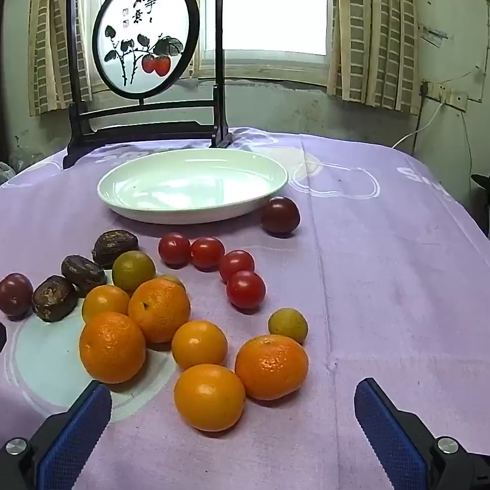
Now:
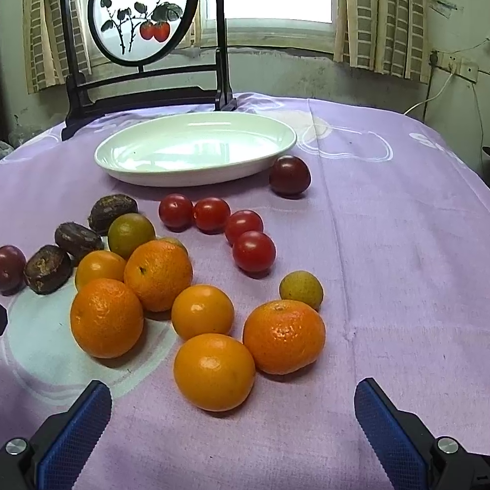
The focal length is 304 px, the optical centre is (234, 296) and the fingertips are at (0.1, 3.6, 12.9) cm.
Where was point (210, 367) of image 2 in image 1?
[206, 393]
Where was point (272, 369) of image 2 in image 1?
[261, 396]
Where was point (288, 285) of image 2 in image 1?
[276, 321]
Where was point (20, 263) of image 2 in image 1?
[28, 291]
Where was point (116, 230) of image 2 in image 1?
[120, 266]
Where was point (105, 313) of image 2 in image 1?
[113, 343]
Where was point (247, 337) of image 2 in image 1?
[238, 367]
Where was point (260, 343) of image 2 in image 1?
[250, 373]
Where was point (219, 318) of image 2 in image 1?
[214, 350]
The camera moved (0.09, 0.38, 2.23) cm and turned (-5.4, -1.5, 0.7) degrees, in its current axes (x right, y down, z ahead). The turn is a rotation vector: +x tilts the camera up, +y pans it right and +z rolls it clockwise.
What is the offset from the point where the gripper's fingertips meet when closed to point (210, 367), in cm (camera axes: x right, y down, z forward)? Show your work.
Match in image 1: (206, 393)
Lens distortion: small
Without the rotation = (206, 393) rotated by (5.4, 1.5, -0.7) degrees = (216, 362)
Disparity in x = 216 − 210 = 6 px, too small to triangulate
Estimated depth ≈ 13.2 cm
Right of the camera = (x − centre x) × depth ÷ focal length = (210 − 234) × 13.2 ÷ 304 = -1.0 cm
Down from the camera = (y − centre y) × depth ÷ focal length = (367 − 296) × 13.2 ÷ 304 = 3.1 cm
From the fingertips = (right, down, depth) − fingertips = (-1.0, 3.1, 13.2) − (0.1, 3.6, 12.9) = (-1.1, -0.5, 0.3) cm
Between the fingers? yes
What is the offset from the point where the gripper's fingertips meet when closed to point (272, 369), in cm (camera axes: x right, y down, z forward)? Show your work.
Match in image 1: (261, 396)
Lens distortion: small
Without the rotation = (261, 396) rotated by (5.4, 1.5, -0.7) degrees = (269, 365)
Disparity in y = 365 − 369 = -4 px, too small to triangulate
Estimated depth ≈ 14.7 cm
Right of the camera = (x − centre x) × depth ÷ focal length = (272 − 234) × 14.7 ÷ 304 = 1.8 cm
Down from the camera = (y − centre y) × depth ÷ focal length = (369 − 296) × 14.7 ÷ 304 = 3.5 cm
From the fingertips = (right, down, depth) − fingertips = (1.8, 3.5, 14.7) − (0.1, 3.6, 12.9) = (1.7, -0.1, 1.8) cm
Between the fingers? no
